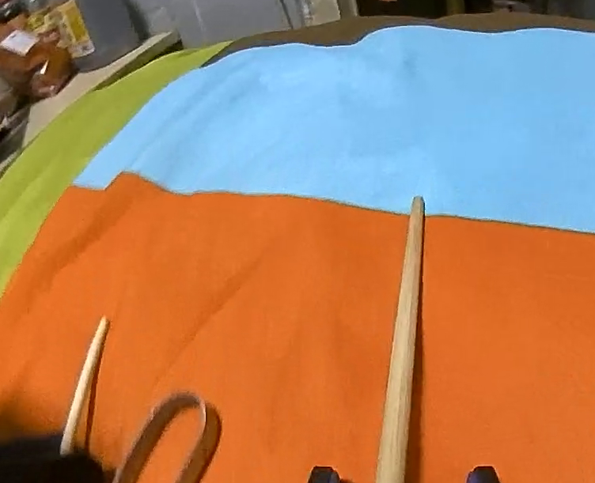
* **lens-to-pixel (116, 215) distance (inches):** 9.4
* **distance from camera to pixel (558, 116) (inches):** 7.5
* **dist pixel (73, 20) to pixel (286, 15) (inches):** 12.2
